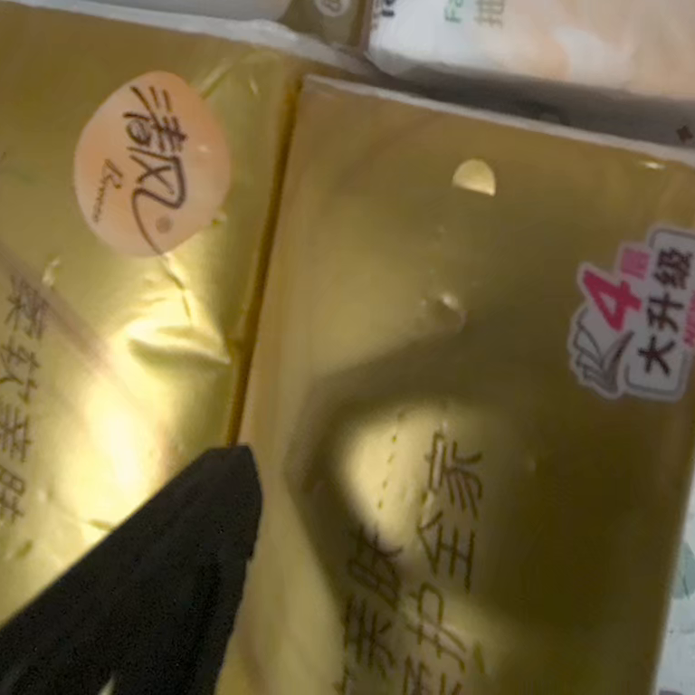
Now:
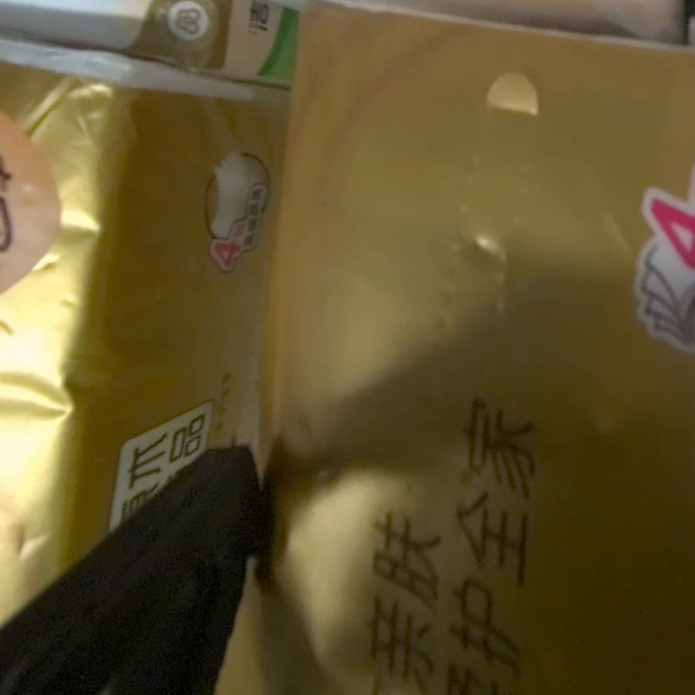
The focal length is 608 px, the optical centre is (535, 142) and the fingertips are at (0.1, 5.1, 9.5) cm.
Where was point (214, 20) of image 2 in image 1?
[355, 0]
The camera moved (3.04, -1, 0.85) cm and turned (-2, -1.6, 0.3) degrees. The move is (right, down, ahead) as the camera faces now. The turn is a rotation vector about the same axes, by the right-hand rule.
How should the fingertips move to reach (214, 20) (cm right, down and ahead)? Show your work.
In image 1: (355, 0)
Lens distortion: small
Without the rotation = (355, 0) rotated by (2, 1.6, -0.3) degrees = (371, -20)
Parallax in x = 371 − 214 = 157 px
Pixels from centre = 371 − 535 = -164 px
Depth = (focal length × move right − pixels from centre × move ahead) ÷ parallax = (608 × 3.04 − (-164) × 0.85) ÷ 157 = (1848.32 − (-139.4)) ÷ 157 = 1987.72 ÷ 157 = 12.7 cm
Right of the camera = (x − centre x) × depth ÷ focal length = (214 − 535) × 12.7 ÷ 608 = -6.7 cm
Down from the camera = (y − centre y) × depth ÷ focal length = (20 − 142) × 12.7 ÷ 608 = -2.5 cm
From the fingertips = (right, down, depth) − fingertips = (-6.7, -2.5, 12.7) − (0.1, 5.1, 9.5) = (-6.8, -7.6, 3.2) cm
Is that point where the fingertips would close? no
